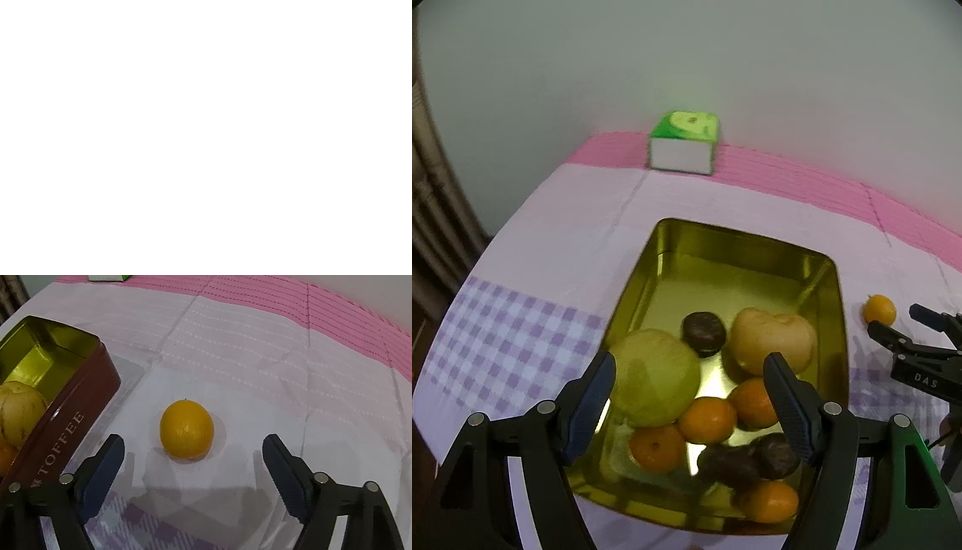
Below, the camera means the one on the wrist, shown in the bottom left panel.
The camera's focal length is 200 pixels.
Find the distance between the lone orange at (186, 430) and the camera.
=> Roughly 12 cm.
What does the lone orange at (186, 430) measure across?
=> 3 cm
